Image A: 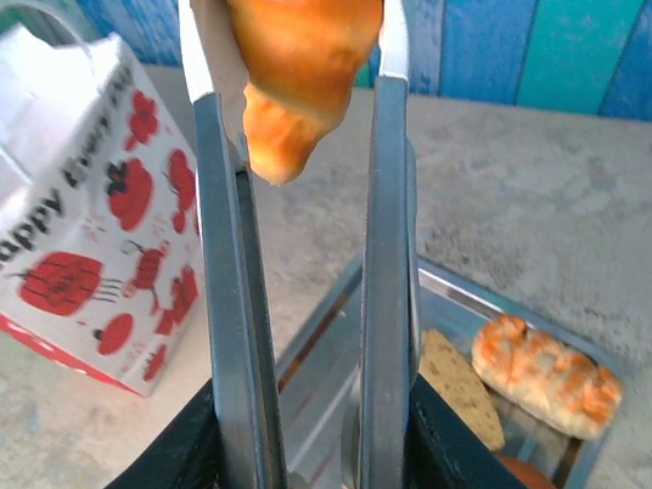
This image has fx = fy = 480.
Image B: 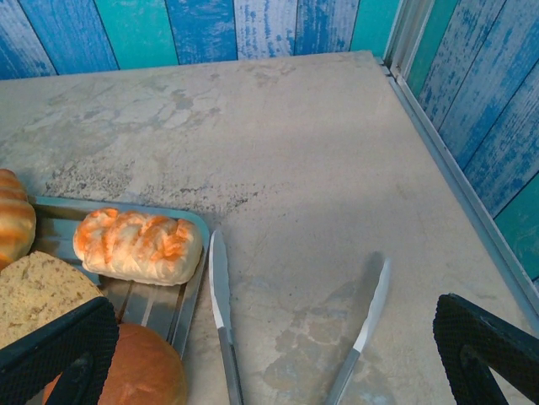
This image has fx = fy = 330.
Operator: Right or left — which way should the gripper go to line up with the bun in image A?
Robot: Right.
